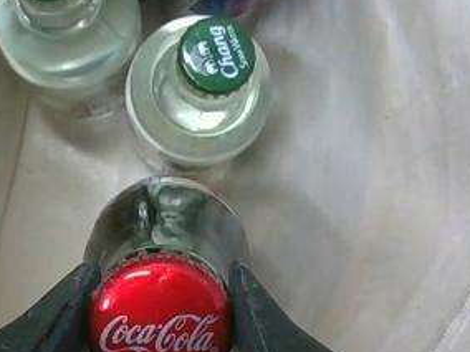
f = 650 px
<question>If someone said the red cap at x=161, y=334 is farther from the camera than the green cap at x=215, y=53, would they be right or wrong?</question>
<answer>wrong</answer>
<question>Using the usual image convention with the origin at the top-left corner, which has a smaller row index: the red cap at x=161, y=334 or the green cap at x=215, y=53?</question>
<answer>the green cap</answer>
